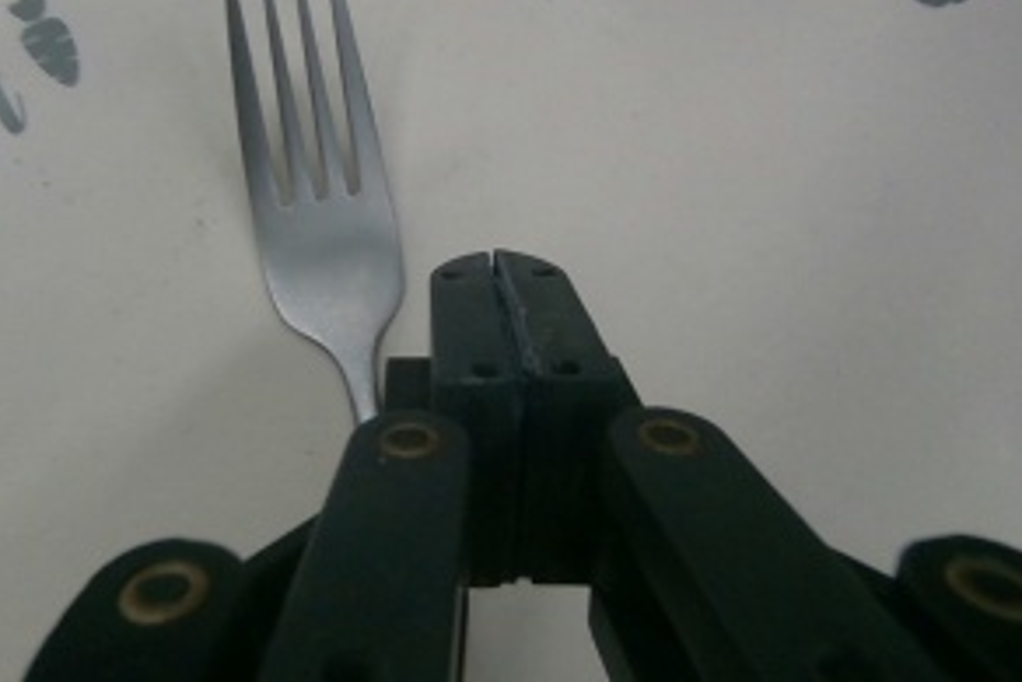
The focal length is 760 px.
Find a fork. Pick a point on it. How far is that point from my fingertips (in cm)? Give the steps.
Where the fingertips would meet: pixel (495, 313), depth ≈ 11.4 cm
Fork: pixel (320, 211), depth ≈ 13.5 cm
Forward = object depth - fingertip depth = 13.5 - 11.4 = 2.1 cm
Right of the fingertips ≈ -2.9 cm
Down from the fingertips ≈ -1.7 cm
Straight-line distance = √(forward² + right² + down²) = √(2.1² + (-2.9)² + (-1.7)²) = 4.0 cm
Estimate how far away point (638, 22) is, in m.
0.16
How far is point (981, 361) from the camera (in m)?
0.14
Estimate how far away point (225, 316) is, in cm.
12.8
